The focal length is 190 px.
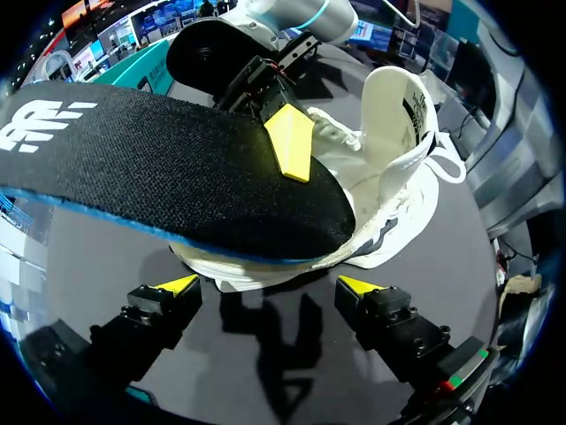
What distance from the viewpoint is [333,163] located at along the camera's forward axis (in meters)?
0.15

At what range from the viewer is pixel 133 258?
18.6 centimetres

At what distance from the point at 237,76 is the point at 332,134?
0.09 metres

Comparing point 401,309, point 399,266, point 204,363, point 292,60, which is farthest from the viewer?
point 399,266

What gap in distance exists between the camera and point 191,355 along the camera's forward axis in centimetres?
14.1

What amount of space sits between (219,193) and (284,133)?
0.164 feet

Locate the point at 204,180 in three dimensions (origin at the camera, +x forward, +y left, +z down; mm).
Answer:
(61, 25, -11)

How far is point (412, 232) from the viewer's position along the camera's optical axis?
0.15 m

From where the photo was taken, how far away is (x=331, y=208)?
0.11m

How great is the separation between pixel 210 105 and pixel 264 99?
0.864ft

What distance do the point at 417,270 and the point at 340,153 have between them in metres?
0.18

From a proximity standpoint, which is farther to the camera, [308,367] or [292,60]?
[308,367]

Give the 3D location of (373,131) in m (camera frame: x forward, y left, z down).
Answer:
(0.117, -0.073, -0.060)

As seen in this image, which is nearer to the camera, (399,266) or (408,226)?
(408,226)

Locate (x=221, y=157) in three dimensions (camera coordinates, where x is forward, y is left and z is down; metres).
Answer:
(0.071, 0.022, -0.021)

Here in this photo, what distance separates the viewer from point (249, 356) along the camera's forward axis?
0.14 metres

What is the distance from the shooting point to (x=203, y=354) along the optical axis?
0.14 metres

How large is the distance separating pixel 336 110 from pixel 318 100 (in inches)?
1.64

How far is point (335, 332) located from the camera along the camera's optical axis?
0.503 feet

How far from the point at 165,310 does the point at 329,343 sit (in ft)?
0.53

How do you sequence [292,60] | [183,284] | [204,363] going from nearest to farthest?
[183,284]
[292,60]
[204,363]

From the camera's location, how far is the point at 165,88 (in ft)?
1.12
